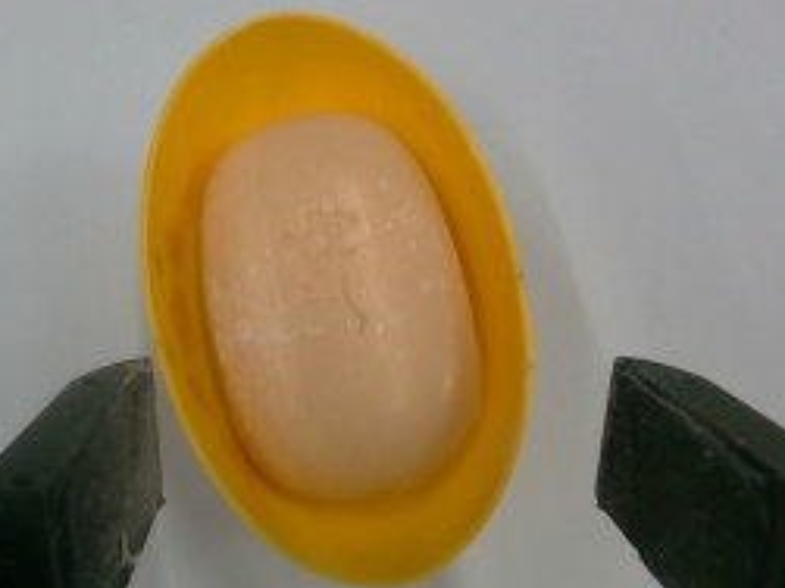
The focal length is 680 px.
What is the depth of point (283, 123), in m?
0.166
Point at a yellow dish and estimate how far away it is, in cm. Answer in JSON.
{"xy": [292, 64], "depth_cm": 16.7}
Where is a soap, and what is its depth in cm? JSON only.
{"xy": [336, 286], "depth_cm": 14.4}
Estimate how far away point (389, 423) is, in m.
0.140
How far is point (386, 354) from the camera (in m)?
0.141
